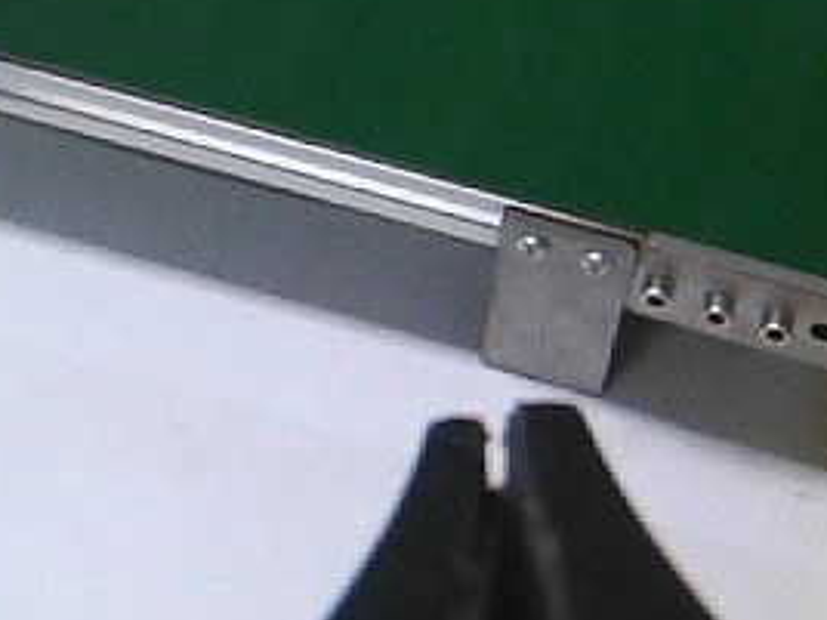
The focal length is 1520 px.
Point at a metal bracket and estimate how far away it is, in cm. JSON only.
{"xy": [560, 272], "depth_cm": 36.5}
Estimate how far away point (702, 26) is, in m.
0.396
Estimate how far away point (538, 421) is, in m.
0.111
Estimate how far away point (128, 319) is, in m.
0.407
